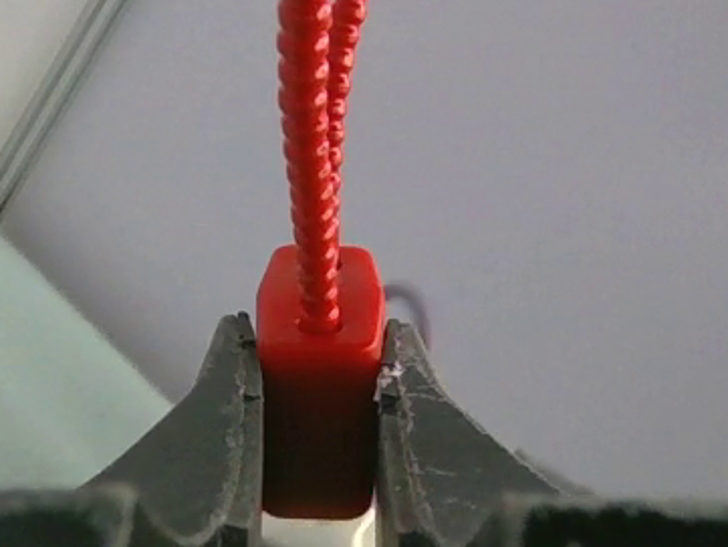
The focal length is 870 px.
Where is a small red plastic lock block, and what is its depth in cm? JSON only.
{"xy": [321, 366], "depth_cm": 11.8}
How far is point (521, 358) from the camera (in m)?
0.828
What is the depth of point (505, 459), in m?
0.087
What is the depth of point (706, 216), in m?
0.763
